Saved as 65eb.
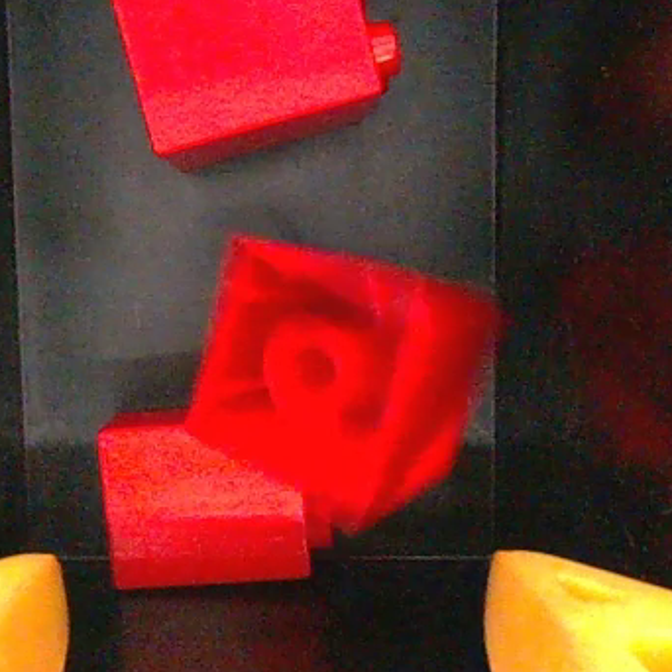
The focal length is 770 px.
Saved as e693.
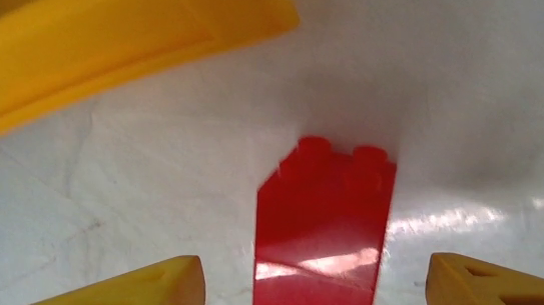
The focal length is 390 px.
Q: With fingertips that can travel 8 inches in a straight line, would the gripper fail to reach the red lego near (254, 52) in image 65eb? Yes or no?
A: no
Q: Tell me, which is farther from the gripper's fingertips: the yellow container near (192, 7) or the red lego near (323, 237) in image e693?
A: the yellow container
